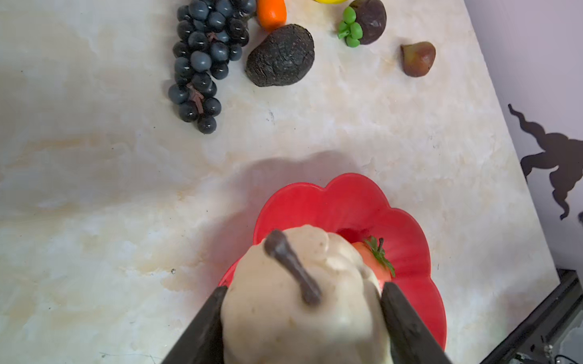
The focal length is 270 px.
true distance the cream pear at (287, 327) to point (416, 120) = 17.1 inches
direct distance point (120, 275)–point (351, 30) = 14.3 inches
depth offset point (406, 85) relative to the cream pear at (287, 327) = 14.2 inches
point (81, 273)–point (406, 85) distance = 18.1 inches
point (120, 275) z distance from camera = 8.9 inches
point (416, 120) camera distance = 16.7 inches
